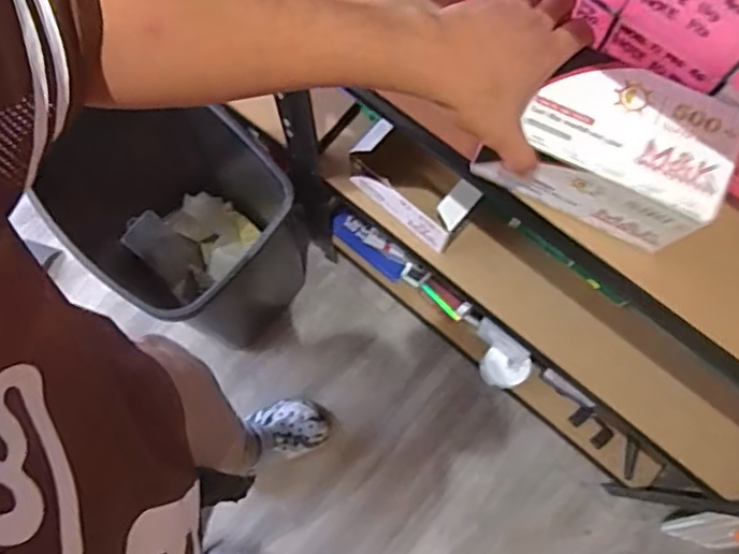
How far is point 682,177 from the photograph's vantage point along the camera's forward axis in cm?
48.7

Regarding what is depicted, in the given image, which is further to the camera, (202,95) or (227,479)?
(227,479)

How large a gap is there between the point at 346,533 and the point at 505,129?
3.396 ft

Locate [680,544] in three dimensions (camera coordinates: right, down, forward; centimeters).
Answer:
(58.3, 50.4, 125.0)

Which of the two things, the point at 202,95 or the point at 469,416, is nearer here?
the point at 202,95

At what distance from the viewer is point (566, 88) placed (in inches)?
19.72

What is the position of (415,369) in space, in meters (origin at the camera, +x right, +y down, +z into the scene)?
(0.094, 0.193, 1.352)

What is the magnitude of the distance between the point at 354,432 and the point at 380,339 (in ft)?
0.652

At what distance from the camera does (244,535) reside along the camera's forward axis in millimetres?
1273

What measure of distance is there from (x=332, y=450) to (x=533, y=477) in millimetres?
404

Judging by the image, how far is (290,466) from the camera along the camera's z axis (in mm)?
1313

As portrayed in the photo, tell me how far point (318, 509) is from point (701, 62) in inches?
42.03

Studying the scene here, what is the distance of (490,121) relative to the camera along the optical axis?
1.505ft

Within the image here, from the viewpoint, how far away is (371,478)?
1.310 m

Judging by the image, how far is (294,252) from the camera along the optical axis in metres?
1.356

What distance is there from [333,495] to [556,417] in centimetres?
46.3

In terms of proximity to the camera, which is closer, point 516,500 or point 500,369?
point 500,369

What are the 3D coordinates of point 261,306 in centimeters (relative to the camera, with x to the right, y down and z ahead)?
(-23.0, 6.3, 136.7)

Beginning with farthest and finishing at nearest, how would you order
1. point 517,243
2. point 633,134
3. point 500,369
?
1. point 500,369
2. point 517,243
3. point 633,134

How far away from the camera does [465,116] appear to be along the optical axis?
0.457 metres

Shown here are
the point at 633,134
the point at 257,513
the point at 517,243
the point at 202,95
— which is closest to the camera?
the point at 202,95

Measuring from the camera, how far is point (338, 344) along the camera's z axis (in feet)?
4.488

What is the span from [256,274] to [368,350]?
288 mm
